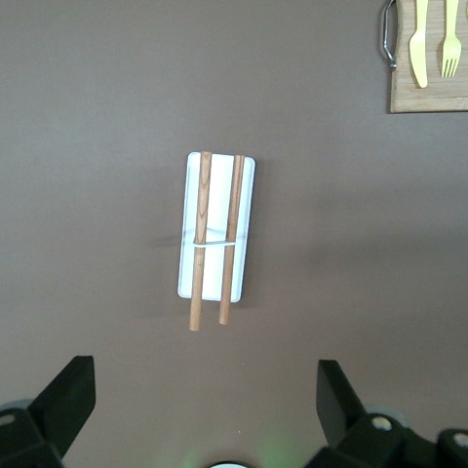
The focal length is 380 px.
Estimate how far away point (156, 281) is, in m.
0.64
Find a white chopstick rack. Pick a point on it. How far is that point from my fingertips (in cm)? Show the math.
Where the fingertips would meet: pixel (206, 381), depth ≈ 16.4 cm
White chopstick rack: pixel (219, 179), depth ≈ 59.4 cm
Forward = object depth − fingertip depth = 59.4 − 16.4 = 43.0 cm
Right of the fingertips ≈ -0.6 cm
Down from the fingertips ≈ -15.4 cm
Distance = √(forward² + right² + down²) = √(43.0² + (-0.6)² + (-15.4)²) = 45.7 cm
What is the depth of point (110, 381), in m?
0.68
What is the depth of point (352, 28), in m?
0.56
